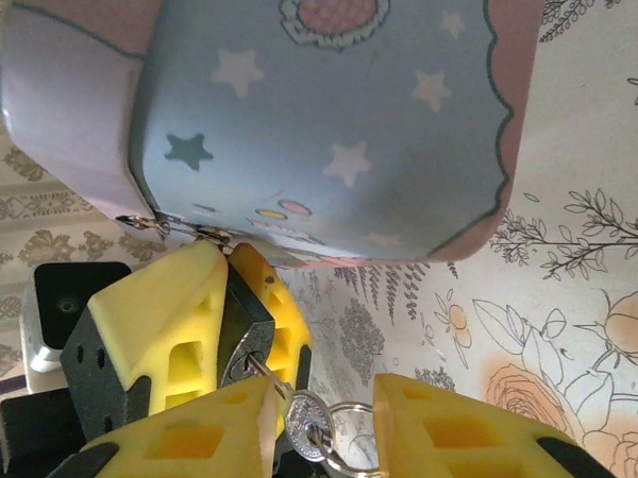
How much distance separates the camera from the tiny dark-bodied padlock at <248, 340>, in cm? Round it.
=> 11 cm.
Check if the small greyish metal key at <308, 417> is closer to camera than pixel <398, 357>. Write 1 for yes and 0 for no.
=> 1
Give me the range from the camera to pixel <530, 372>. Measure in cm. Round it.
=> 13 cm.
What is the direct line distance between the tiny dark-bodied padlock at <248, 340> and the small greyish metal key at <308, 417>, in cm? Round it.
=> 4 cm.
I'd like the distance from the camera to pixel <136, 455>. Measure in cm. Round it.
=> 6 cm.
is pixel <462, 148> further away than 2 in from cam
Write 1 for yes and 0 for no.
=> 1
